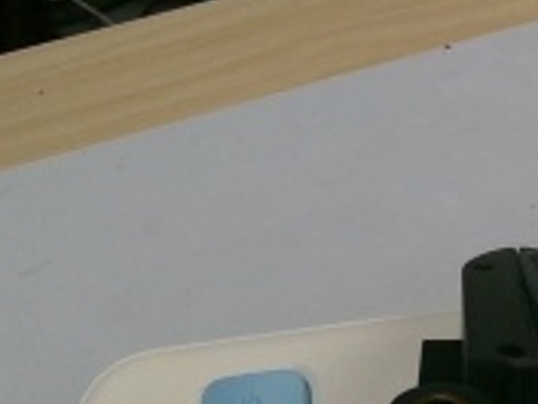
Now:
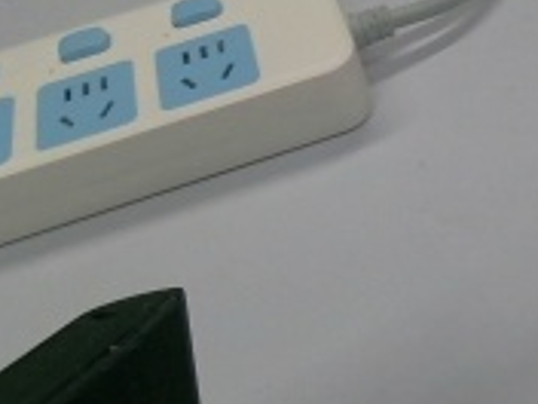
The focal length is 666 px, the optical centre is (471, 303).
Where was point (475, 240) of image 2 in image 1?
out of view
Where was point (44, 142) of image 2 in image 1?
out of view
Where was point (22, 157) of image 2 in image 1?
out of view
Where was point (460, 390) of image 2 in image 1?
out of view
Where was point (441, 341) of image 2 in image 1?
out of view
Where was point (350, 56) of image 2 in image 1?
out of view
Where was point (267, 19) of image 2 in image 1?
out of view
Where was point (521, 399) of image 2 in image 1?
out of view
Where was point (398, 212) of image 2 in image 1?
out of view
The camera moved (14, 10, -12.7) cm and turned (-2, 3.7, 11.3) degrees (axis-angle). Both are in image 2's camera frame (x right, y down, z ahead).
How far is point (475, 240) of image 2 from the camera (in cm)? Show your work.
Match in image 1: out of view, so can't triangulate
Depth ≈ 21.2 cm
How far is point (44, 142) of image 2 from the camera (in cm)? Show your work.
Match in image 1: out of view, so can't triangulate
Depth ≈ 21.4 cm
